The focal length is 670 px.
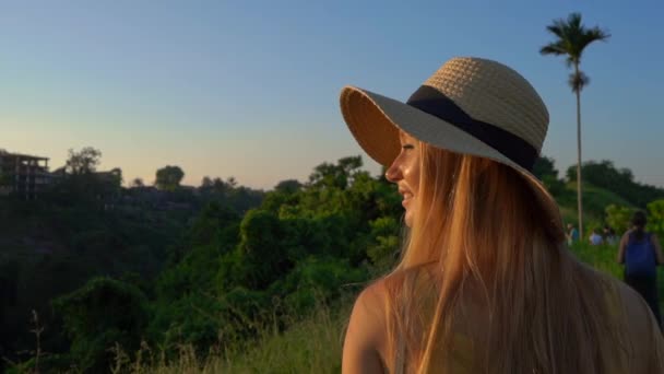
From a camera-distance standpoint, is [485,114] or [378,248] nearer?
[485,114]

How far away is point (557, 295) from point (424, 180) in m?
0.30

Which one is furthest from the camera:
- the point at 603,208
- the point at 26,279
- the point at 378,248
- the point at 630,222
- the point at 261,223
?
the point at 603,208

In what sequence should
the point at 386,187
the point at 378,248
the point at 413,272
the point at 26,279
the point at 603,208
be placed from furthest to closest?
the point at 603,208, the point at 26,279, the point at 386,187, the point at 378,248, the point at 413,272

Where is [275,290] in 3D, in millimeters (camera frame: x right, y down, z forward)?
(-1118, 2052, 13273)

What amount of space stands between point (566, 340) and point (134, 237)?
5283 cm

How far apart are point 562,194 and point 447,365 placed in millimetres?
45945

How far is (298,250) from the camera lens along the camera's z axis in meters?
16.3

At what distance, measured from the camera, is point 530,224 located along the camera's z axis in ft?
3.95

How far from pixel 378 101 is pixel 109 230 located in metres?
54.2

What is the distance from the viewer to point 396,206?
62.1 ft

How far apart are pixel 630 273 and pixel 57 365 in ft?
39.0

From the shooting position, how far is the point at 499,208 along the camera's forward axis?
3.88 feet

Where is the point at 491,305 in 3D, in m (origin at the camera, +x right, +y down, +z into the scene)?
(0.26, 0.19, 1.07)

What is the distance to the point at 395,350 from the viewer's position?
1056 millimetres

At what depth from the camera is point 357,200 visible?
20.2m

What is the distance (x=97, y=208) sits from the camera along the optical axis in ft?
198

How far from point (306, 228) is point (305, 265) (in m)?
4.21

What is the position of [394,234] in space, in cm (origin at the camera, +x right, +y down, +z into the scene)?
(143, 108, 1523)

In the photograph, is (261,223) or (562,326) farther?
(261,223)

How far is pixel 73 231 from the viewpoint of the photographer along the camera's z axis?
56125 mm

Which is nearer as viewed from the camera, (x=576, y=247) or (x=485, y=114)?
(x=485, y=114)

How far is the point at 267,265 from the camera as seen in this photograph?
634 inches
